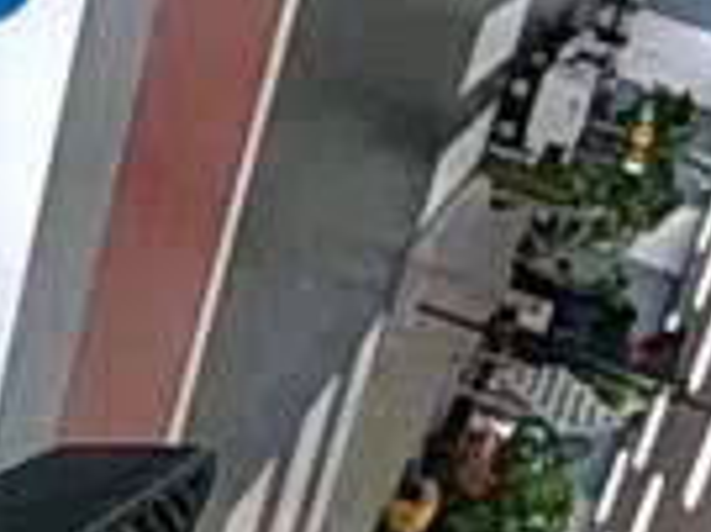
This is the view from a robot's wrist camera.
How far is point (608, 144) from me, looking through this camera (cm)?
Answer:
1043.2 cm
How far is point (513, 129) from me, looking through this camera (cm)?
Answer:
976.0 cm
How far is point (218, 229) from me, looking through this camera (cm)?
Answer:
376.9 cm
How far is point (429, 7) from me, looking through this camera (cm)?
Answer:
544.1 cm
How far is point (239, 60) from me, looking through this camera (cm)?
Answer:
336.4 cm
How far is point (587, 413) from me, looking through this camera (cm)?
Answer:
1252.5 cm
